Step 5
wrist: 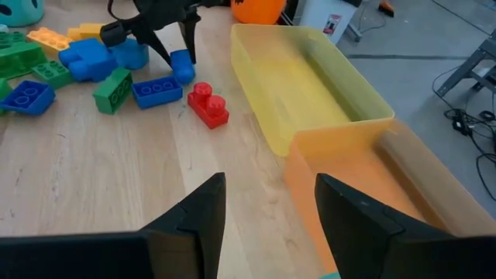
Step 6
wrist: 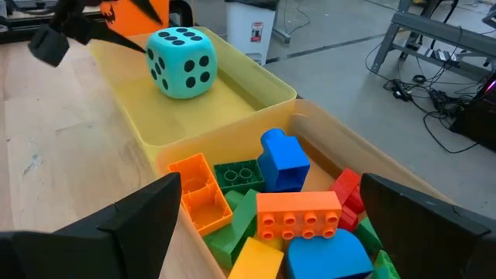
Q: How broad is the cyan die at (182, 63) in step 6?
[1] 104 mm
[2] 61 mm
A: 1
